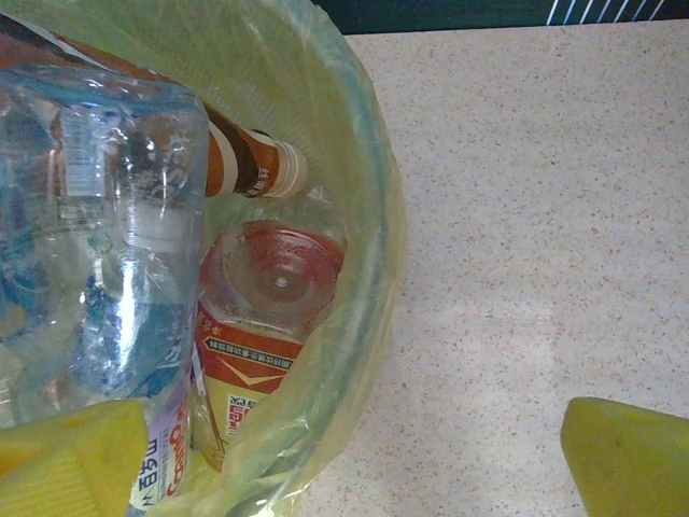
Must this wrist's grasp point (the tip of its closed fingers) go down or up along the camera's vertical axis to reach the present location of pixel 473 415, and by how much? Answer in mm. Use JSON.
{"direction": "down", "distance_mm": 97}

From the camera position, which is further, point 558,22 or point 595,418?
point 558,22

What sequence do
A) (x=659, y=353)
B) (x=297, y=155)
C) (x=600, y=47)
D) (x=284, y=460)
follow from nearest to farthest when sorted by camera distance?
1. (x=284, y=460)
2. (x=297, y=155)
3. (x=659, y=353)
4. (x=600, y=47)

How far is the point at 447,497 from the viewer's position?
0.34 m

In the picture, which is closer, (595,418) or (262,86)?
(595,418)

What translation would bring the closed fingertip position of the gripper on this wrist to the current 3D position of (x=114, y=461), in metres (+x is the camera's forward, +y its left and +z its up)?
(-0.012, 0.046, -0.004)

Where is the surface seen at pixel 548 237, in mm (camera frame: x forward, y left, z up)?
(405, -196, 24)

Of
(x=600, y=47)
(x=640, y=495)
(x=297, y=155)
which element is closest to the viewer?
(x=640, y=495)

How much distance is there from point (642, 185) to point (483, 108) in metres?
0.18

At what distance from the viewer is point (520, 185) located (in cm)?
42.6

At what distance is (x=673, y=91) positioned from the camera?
44.0 centimetres

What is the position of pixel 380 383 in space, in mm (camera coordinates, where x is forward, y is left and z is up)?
(380, -31, -109)

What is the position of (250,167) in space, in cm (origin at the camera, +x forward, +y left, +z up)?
(20.7, 4.7, 4.7)

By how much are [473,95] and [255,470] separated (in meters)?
0.46

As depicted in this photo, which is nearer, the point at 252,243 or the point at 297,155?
the point at 252,243

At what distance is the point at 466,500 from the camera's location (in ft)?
1.12

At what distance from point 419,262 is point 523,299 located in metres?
0.10

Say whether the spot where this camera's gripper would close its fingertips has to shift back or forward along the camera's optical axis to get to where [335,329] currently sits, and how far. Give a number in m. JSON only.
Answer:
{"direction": "forward", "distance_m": 0.021}

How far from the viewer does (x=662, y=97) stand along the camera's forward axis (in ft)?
1.44

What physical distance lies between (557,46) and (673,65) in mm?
120

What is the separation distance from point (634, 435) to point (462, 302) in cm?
32.8

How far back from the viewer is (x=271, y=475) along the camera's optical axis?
4.12 inches

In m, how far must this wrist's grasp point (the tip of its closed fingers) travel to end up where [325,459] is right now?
0.03

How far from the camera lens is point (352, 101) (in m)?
0.14

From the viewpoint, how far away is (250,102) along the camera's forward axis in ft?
0.72

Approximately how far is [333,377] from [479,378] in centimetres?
29.8

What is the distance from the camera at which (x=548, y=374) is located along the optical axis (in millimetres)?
366
